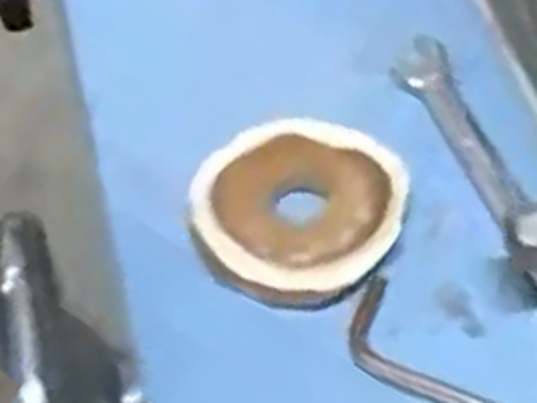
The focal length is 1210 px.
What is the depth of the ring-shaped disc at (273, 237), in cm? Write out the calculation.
Edge pixels: (188, 211), (406, 211)
True size ≈ 7.6 cm
Size in pixels = 406 - 188 = 218 px
Depth = focal length * true size / size in pixels = 1210 * 7.6 / 218 = 42.2 cm
